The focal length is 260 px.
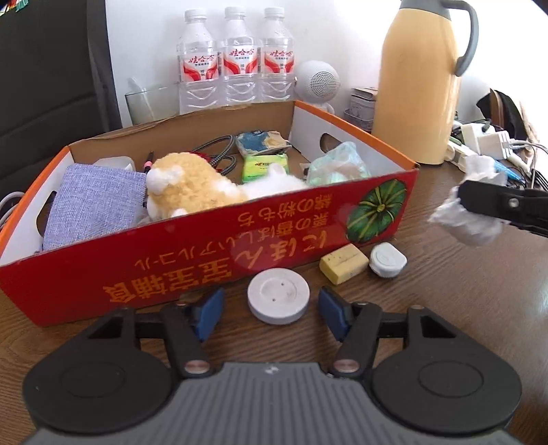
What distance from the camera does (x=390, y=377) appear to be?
0.051 metres

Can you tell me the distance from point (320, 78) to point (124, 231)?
1.271ft

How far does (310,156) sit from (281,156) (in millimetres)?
50

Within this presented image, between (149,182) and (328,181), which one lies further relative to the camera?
(328,181)

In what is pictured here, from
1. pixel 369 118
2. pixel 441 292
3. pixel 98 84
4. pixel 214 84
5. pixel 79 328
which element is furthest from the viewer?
pixel 369 118

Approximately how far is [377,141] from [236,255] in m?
0.163

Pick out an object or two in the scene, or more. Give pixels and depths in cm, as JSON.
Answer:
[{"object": "small white case", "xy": [387, 259], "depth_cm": 17.8}, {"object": "grey cloth", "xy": [92, 205], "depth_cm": 18.8}, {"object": "crinkled bag", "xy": [338, 164], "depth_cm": 19.5}, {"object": "box", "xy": [212, 236], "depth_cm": 13.8}, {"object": "plush dog", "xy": [192, 185], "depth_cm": 16.3}, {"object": "table", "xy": [462, 308], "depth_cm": 15.4}]

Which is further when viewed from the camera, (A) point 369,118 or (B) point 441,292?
(A) point 369,118

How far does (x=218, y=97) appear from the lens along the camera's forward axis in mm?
351

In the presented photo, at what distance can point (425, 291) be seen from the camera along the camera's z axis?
169 mm

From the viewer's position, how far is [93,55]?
202 mm

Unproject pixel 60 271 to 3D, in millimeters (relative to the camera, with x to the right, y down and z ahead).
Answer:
(-122, 24, 108)

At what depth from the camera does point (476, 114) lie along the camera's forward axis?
24.48 inches

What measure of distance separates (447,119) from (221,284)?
39.4 centimetres

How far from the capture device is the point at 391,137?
354mm

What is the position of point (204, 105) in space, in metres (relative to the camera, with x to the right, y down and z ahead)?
(-0.104, -0.189, 0.349)

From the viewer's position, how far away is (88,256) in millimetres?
112

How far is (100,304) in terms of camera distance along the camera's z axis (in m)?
0.137
